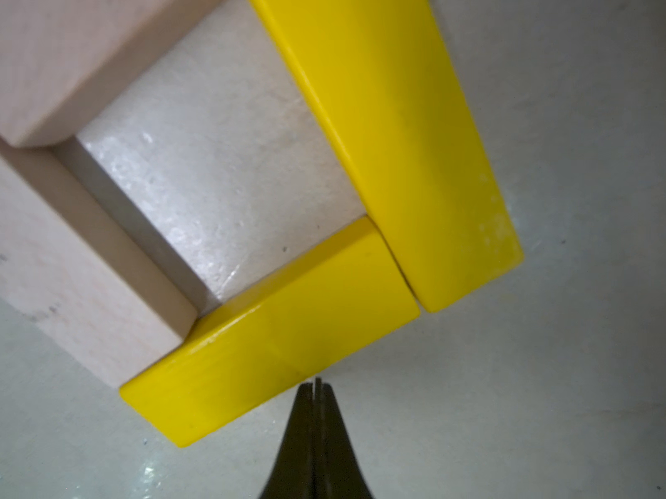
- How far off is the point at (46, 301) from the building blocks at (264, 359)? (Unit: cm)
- 6.1 centimeters
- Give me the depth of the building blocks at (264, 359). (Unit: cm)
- 8.4 centimeters
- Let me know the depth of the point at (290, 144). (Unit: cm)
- 7.7 centimeters
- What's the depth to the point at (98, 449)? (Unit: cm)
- 10.6 centimeters
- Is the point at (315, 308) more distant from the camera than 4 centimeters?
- yes
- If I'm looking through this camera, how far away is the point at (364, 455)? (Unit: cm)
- 12.3 centimeters
